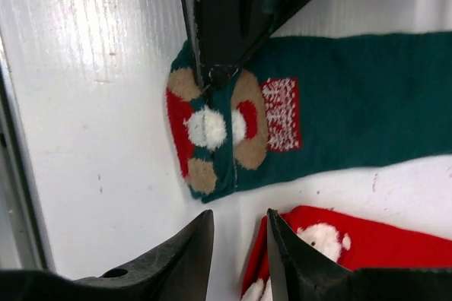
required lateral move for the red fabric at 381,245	Right.
